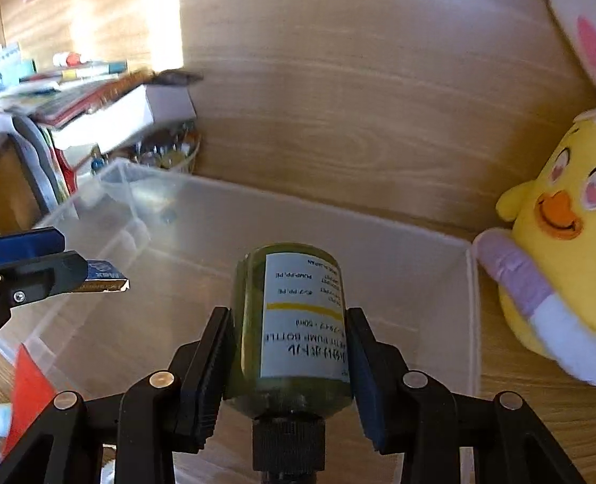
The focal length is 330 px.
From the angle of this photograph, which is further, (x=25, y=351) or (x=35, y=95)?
(x=35, y=95)

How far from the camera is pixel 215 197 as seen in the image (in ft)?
0.690

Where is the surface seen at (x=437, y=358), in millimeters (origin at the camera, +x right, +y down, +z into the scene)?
(81, 67, 170)

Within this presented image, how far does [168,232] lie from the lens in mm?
253

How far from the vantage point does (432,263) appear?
0.616 feet

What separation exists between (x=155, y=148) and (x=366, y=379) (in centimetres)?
26.9

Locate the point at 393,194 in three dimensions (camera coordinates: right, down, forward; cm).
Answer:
(9.1, -4.4, 30.2)

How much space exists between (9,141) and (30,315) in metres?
0.153

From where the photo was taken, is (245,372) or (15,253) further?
(15,253)

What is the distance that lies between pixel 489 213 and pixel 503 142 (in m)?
0.074

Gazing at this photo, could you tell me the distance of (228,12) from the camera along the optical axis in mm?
228

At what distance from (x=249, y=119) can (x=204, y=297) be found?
169mm

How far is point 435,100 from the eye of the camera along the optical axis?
0.235m

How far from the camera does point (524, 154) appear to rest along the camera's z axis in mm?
234

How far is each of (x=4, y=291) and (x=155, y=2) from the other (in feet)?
0.931

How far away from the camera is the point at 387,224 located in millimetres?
183

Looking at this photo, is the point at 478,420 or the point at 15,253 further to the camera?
the point at 15,253

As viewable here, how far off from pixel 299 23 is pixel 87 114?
0.671 feet

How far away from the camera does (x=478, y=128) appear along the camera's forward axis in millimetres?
236

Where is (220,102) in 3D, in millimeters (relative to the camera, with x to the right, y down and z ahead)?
(-74, -133, 288)

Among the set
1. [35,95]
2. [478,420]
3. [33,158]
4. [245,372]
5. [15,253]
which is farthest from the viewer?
[33,158]

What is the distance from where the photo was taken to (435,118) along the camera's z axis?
24.5 cm

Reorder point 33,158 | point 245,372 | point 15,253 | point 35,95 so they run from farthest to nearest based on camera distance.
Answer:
1. point 33,158
2. point 35,95
3. point 15,253
4. point 245,372
